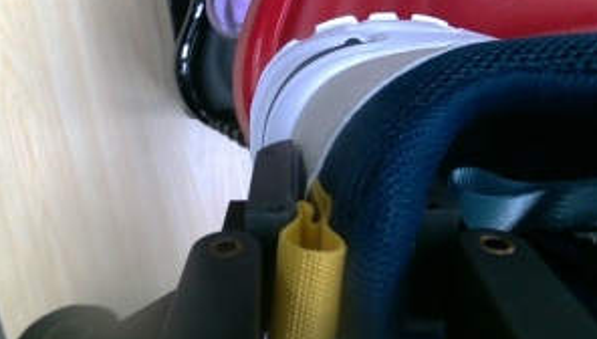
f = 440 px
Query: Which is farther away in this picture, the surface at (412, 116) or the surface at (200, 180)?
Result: The more distant is the surface at (200, 180).
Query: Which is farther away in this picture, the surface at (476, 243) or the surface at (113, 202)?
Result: The more distant is the surface at (113, 202).
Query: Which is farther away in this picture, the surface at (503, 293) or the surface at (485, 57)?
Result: The more distant is the surface at (485, 57).
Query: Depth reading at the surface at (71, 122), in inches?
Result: Roughly 17.8 inches.
